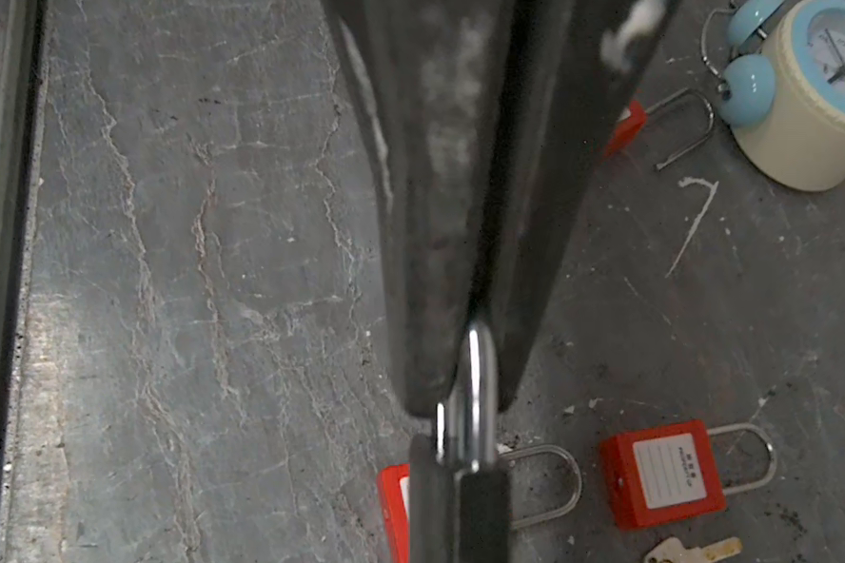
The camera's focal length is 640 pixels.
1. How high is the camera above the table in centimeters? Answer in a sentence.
The camera is at 27 cm.
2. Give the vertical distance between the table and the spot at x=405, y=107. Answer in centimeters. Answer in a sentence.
It's 21 cm up.
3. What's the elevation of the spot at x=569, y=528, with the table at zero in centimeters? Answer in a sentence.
It's 0 cm up.
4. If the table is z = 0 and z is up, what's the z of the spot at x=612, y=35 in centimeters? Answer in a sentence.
It's 22 cm up.
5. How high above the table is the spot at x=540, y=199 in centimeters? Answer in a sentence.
Its height is 21 cm.
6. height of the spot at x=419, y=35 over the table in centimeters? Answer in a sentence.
Its height is 22 cm.
